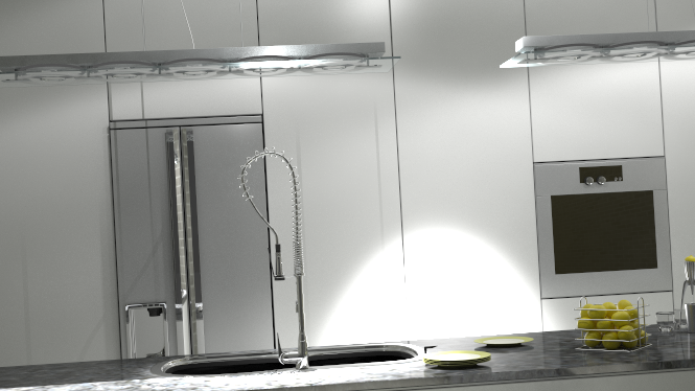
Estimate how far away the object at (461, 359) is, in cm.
297.9
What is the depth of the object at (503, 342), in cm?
340.6
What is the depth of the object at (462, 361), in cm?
297.9
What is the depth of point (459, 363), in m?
2.970
